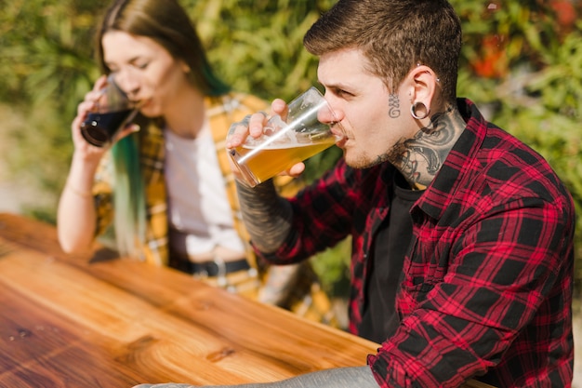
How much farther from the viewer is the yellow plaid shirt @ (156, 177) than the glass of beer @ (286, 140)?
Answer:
About 0.53 m.
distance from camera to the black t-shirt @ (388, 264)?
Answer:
Roughly 1.29 m from the viewpoint.
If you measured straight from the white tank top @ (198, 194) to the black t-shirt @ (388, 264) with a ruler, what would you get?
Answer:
Close to 0.54 m.
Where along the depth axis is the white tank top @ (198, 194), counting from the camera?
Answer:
Depth: 1.71 m.
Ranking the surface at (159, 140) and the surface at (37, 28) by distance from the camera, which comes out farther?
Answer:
It would be the surface at (37, 28).
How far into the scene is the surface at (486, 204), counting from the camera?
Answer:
Somewhere near 1.09 m.
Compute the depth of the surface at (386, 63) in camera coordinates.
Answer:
It's roughly 1.13 m from the lens.
